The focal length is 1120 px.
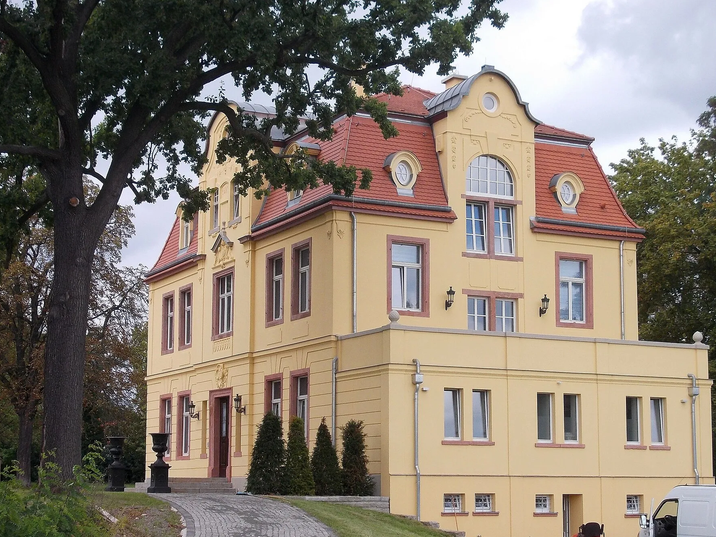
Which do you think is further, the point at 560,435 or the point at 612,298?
the point at 612,298

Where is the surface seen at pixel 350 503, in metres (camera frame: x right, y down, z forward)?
(-0.17, 5.58, 26.55)

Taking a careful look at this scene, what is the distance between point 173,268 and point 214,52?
18.1 meters

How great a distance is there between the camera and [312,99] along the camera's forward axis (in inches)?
1038

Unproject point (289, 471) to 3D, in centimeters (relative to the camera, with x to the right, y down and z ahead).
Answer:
(-171, 506, 2784)

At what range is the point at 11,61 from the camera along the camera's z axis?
84.1 ft

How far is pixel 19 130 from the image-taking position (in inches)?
983

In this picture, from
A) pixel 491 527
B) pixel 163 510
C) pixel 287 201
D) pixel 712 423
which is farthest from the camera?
pixel 712 423

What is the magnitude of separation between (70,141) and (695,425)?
19837mm

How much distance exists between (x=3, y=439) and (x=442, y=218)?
35.9 meters

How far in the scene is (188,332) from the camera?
4100cm

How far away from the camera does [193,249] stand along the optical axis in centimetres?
4077

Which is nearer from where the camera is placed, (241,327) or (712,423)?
(241,327)

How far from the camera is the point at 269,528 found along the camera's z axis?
21166 mm

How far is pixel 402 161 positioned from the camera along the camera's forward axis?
110ft

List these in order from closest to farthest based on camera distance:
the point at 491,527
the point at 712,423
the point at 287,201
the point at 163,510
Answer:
the point at 163,510 < the point at 491,527 < the point at 287,201 < the point at 712,423

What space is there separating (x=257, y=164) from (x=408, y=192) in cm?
659

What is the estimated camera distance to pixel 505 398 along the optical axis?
30.0 metres

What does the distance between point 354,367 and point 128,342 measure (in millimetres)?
19381

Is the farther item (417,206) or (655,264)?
(655,264)

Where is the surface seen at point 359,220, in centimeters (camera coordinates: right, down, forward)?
(4, -137, 3198)

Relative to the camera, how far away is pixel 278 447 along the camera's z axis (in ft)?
94.4

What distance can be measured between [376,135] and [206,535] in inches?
669
